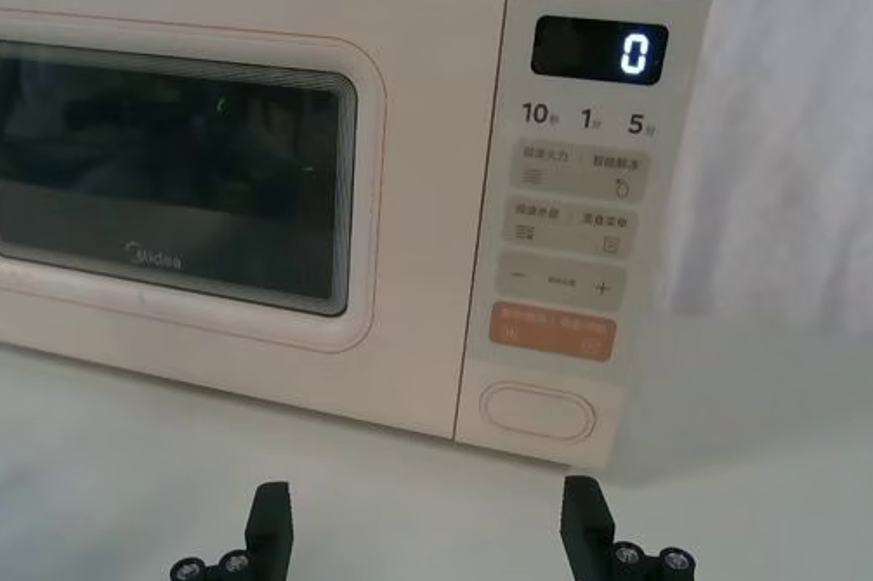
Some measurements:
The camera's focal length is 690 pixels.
Does the display at (575, 47) fit in 1 cm of space side to side?
no
Need the display at (575, 47)'s length. Report lengths in centimetres. Roughly is fine.
5 cm
The button at (556, 415), length end to end in centimetres? Roughly is fine.
6 cm
